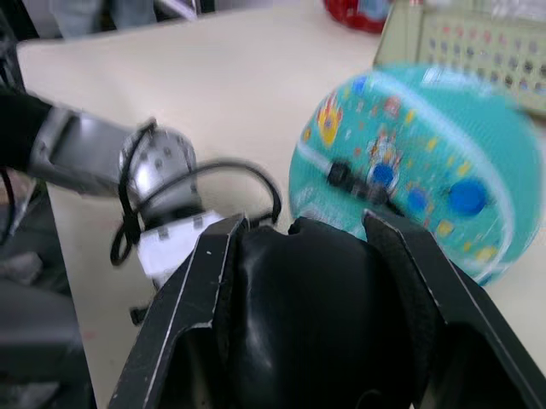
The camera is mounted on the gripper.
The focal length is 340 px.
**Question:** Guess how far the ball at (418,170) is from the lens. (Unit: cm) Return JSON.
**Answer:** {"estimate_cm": 19.1}

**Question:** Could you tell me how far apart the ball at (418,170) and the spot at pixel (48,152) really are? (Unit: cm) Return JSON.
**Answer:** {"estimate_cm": 25.6}

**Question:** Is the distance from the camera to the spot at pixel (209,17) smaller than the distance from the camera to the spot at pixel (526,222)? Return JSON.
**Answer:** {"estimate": false}

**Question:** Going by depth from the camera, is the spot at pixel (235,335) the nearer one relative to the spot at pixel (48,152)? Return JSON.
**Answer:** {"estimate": true}

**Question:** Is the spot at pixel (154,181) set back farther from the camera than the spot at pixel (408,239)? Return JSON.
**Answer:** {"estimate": true}

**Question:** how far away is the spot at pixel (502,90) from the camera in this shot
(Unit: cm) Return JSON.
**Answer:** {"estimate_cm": 44.9}

